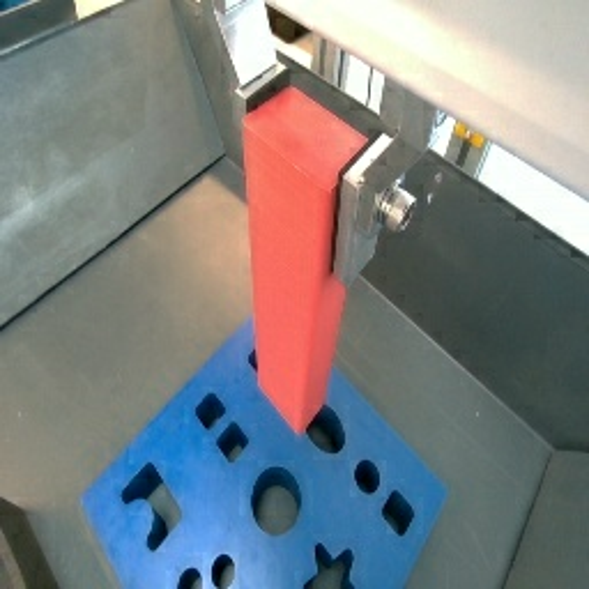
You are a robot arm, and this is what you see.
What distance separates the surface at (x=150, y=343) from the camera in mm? 431 mm
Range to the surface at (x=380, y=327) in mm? 450 mm
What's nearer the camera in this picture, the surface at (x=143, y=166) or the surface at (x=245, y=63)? the surface at (x=245, y=63)
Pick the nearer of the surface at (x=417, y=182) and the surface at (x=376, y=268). the surface at (x=417, y=182)
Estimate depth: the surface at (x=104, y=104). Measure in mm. 496 mm
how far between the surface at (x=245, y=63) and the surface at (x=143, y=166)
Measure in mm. 451 mm
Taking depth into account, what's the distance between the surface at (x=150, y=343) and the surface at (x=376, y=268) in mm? 291 mm
